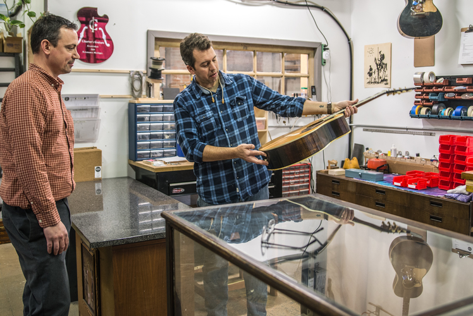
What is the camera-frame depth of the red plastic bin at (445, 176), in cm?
350.0
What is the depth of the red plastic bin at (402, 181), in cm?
370.1
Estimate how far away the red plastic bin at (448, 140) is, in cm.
342.0
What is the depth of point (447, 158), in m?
3.451
